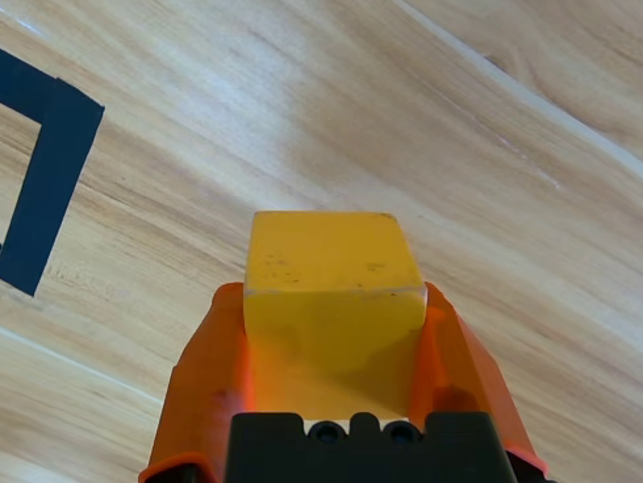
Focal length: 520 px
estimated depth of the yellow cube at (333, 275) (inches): 5
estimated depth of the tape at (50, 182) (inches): 8
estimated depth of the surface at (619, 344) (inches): 9
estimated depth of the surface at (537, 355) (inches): 10
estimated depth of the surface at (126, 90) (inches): 8
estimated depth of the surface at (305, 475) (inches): 3
